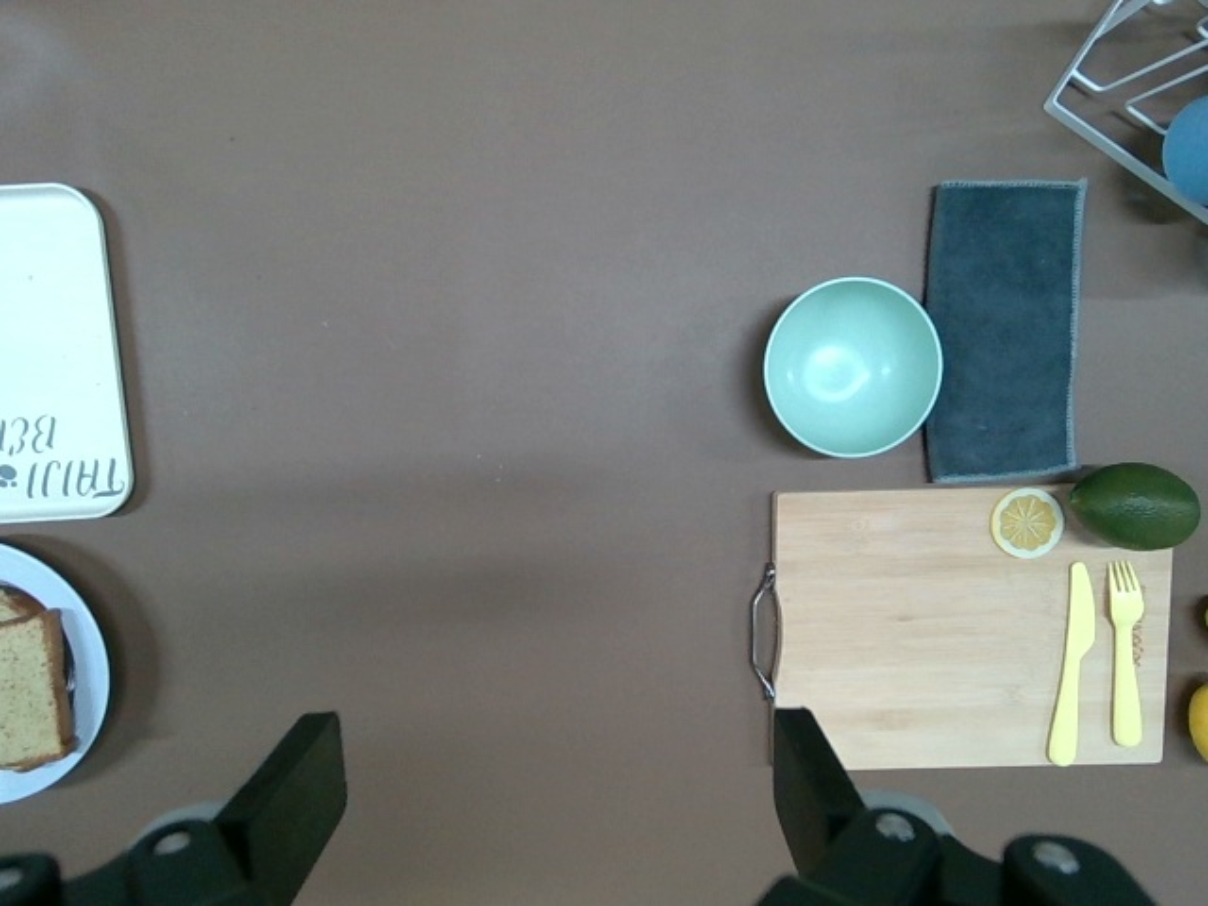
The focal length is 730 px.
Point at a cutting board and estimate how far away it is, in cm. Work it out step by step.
Pixel: (954, 623)
Opposite edges: (778, 629), (1169, 629)
Size in pixels = 1169 − 778 = 391 px
Real size ≈ 32.7 cm
Distance = focal length × real size / size in pixels = 730 × 32.7 / 391 = 61.1 cm
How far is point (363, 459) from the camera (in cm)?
59.8
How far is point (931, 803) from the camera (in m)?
0.62
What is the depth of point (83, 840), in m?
0.63
